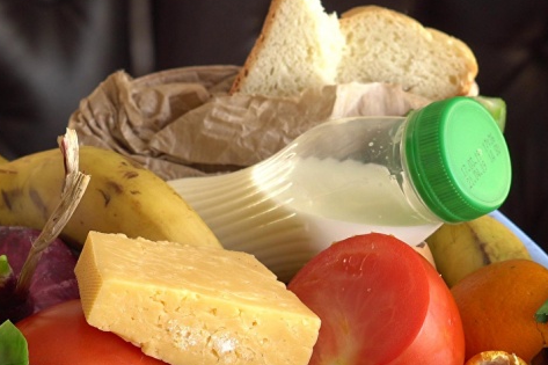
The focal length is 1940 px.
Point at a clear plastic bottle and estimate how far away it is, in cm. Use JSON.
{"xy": [357, 183], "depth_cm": 76.0}
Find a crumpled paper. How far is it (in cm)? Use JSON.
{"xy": [214, 117], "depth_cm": 84.3}
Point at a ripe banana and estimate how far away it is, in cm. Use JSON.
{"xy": [97, 205], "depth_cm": 75.9}
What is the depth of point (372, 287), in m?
0.676
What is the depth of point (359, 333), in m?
0.672
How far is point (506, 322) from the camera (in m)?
0.692
